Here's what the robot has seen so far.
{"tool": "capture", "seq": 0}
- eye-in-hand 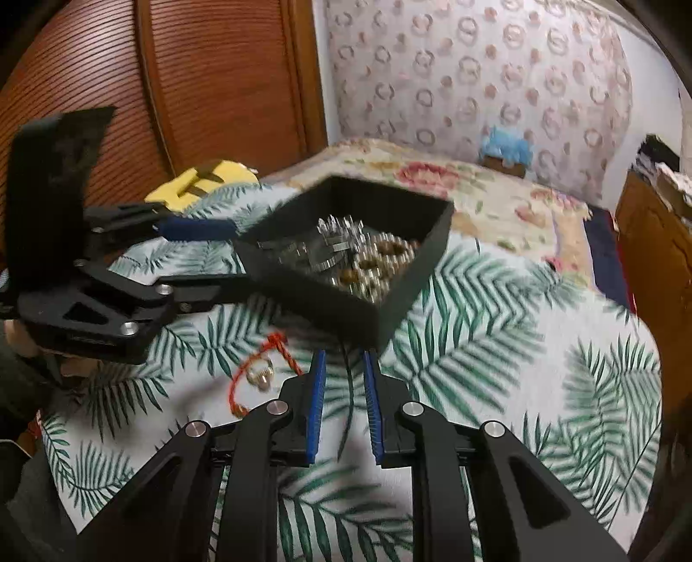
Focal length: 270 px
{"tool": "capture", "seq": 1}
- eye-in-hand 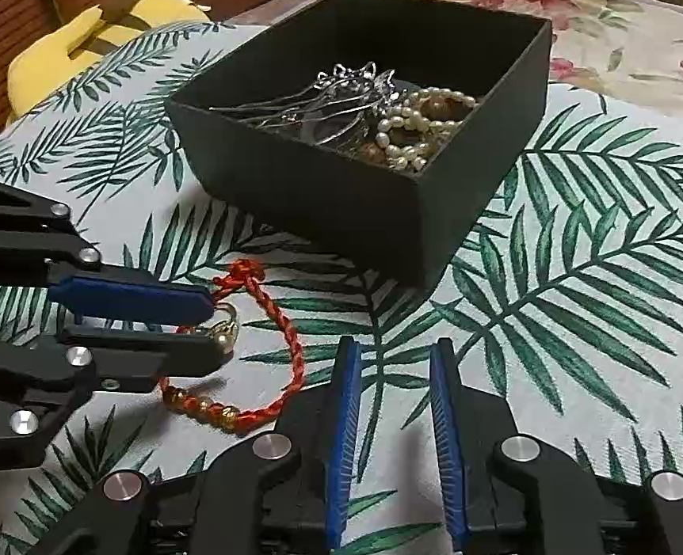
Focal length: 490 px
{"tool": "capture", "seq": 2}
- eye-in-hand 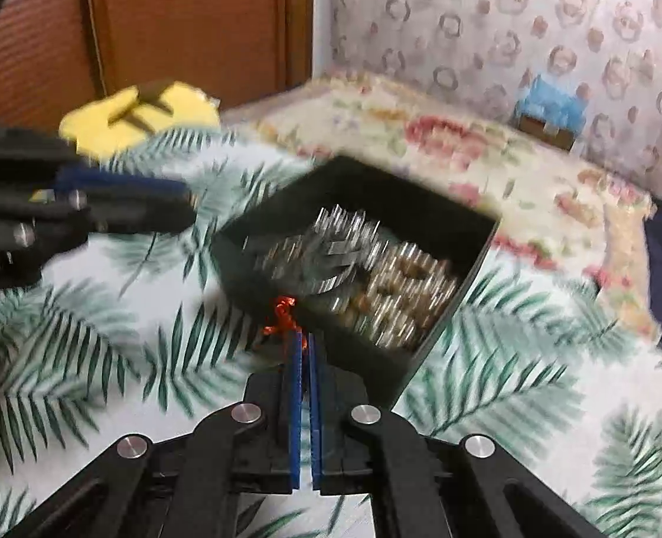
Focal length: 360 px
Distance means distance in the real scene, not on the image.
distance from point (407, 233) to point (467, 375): 0.109 m
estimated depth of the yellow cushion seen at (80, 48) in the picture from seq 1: 0.615 m
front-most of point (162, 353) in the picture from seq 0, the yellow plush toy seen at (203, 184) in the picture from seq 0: point (162, 353) in the picture from seq 0
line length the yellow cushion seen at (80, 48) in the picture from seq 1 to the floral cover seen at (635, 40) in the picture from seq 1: 1.062 m
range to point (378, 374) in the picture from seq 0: 0.099 m
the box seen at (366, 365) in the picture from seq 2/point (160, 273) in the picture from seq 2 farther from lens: point (160, 273) in the picture from seq 2
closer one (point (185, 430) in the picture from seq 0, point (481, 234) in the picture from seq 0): point (185, 430) in the picture from seq 0
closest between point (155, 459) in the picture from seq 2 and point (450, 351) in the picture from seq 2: point (155, 459) in the picture from seq 2
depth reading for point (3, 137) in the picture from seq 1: 0.353 m
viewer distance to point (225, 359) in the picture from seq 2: 0.203 m
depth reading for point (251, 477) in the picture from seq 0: 0.050 m
